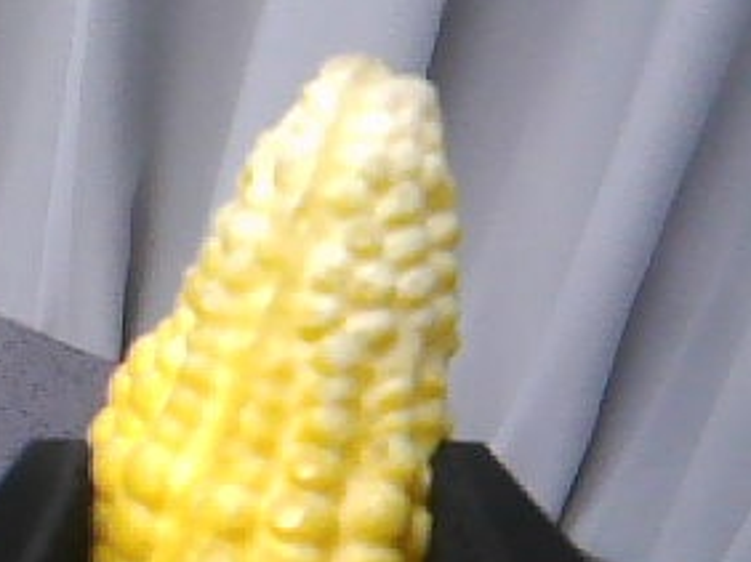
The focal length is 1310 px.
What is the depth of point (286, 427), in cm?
10.2
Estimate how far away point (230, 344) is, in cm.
10.6
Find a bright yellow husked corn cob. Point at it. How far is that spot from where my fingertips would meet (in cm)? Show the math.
Where the fingertips would meet: at (262, 534), depth ≈ 12.0 cm
Bright yellow husked corn cob: at (264, 438), depth ≈ 10.2 cm
Ahead = object depth − fingertip depth = 10.2 − 12.0 = -1.8 cm
Right of the fingertips ≈ 0.0 cm
Down from the fingertips ≈ -1.2 cm
Straight-line distance = √(ahead² + right² + down²) = √((-1.8)² + 0.0² + (-1.2)²) = 2.2 cm
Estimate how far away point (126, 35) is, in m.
0.67
